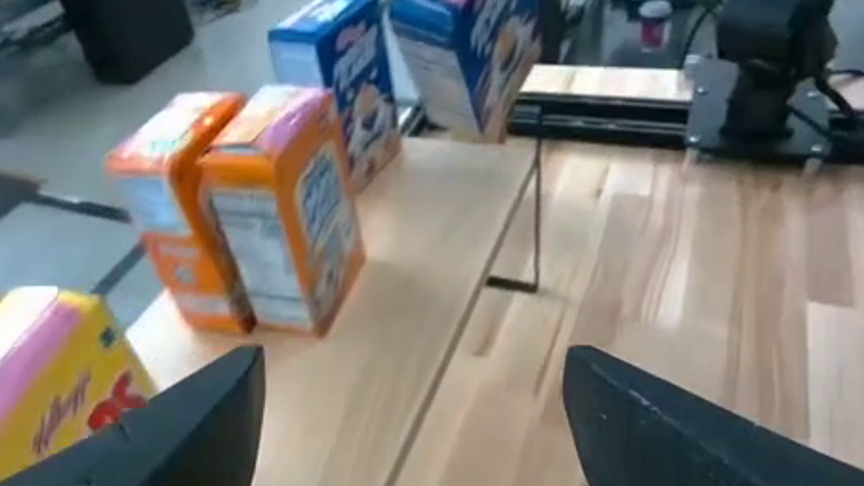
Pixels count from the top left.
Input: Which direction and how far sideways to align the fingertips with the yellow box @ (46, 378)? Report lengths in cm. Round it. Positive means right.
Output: -12
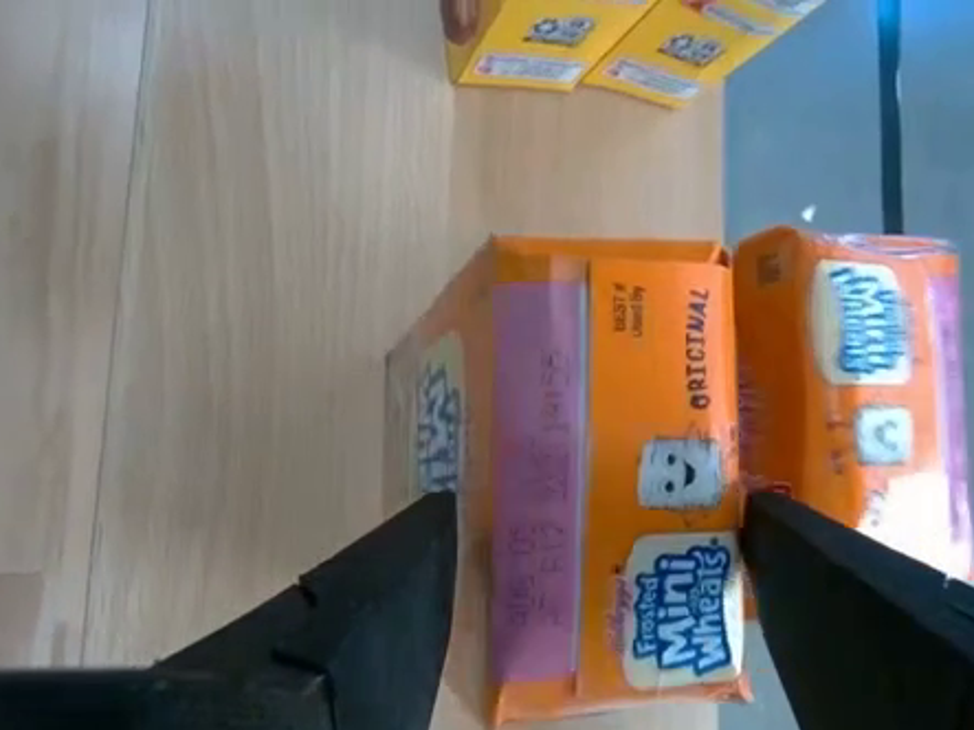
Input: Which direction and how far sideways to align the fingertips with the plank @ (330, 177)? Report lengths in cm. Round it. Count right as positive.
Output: -7
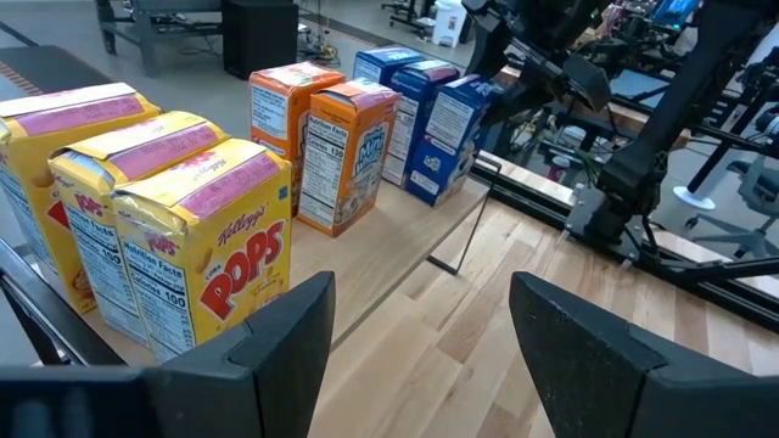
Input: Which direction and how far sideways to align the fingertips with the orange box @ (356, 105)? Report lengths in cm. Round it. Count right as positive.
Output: -4
